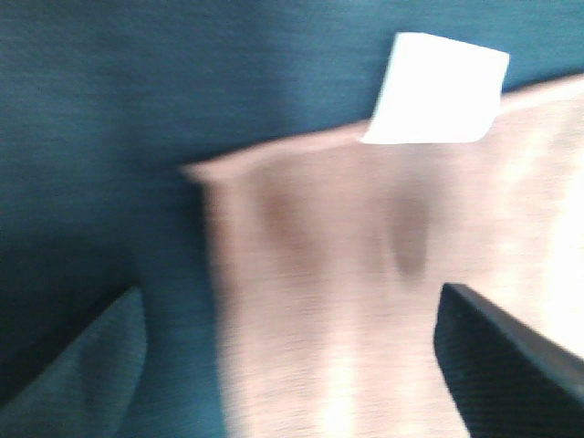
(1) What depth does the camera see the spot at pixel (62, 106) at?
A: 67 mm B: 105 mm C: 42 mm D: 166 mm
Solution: B
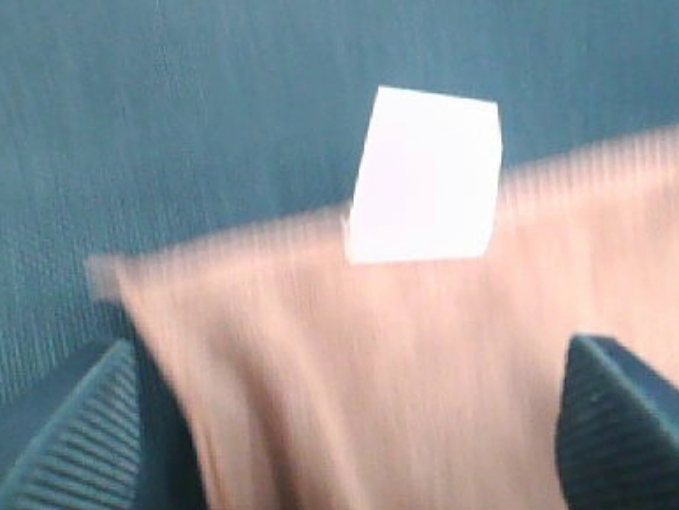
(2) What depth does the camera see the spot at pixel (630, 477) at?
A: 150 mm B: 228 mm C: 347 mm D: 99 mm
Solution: D
